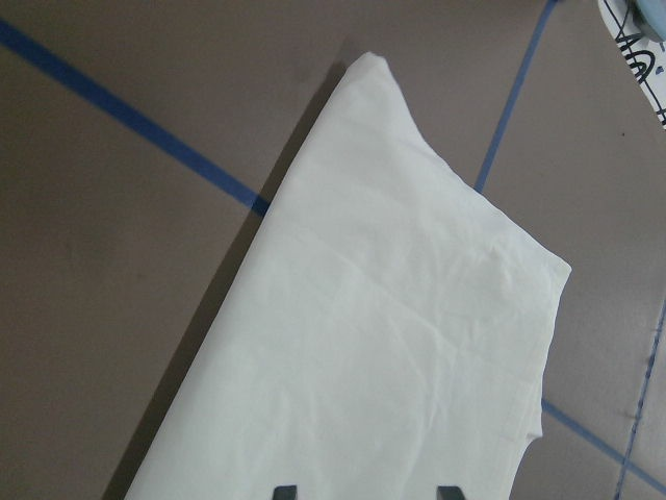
Query: What's the camera depth reading for the spot at (19, 394)? Answer in a sentence.
Result: The spot at (19, 394) is at a depth of 21.0 cm.
Query: What's the distance between the spot at (26, 26) and the spot at (280, 91)? Answer in a sentence.
Result: The 3D distance between the spot at (26, 26) and the spot at (280, 91) comes to 12.8 cm.
Query: When you look at this photo, can you tell me which of the two, the spot at (316, 57) or the spot at (199, 408), is positioned farther away from the camera that took it? Answer in a sentence.
Result: From the camera's viewpoint, the farther of the spot at (316, 57) and the spot at (199, 408) is the spot at (316, 57).
